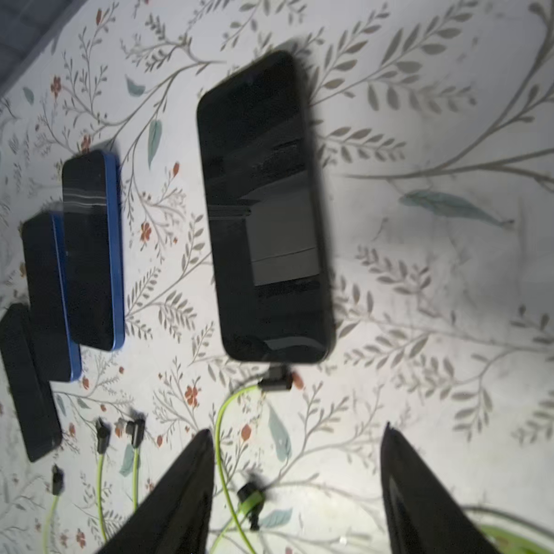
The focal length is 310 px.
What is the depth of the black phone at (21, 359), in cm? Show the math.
Physical span ≈ 14.8 cm
Opposite edges: (8, 308), (47, 453)
Span in the image = √((47 − 8)² + (453 − 308)²) = 150 px
Depth = focal length × physical span ÷ span in the image = 310 × 14.8 ÷ 150 = 30.6 cm
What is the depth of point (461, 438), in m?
0.132
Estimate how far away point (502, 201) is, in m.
0.123
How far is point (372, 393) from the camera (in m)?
0.151
